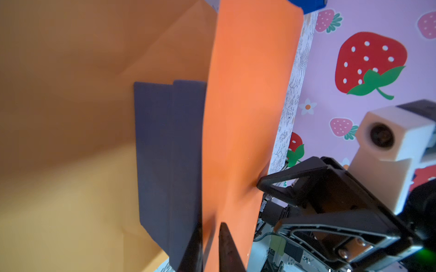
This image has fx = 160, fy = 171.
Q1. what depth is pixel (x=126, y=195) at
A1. 13.1 cm.

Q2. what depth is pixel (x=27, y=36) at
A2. 7.3 cm.

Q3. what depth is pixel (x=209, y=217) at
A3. 9.1 cm.

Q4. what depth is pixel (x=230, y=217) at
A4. 12.0 cm.

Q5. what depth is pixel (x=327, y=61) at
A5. 59.9 cm.

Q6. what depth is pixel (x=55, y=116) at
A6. 8.5 cm.

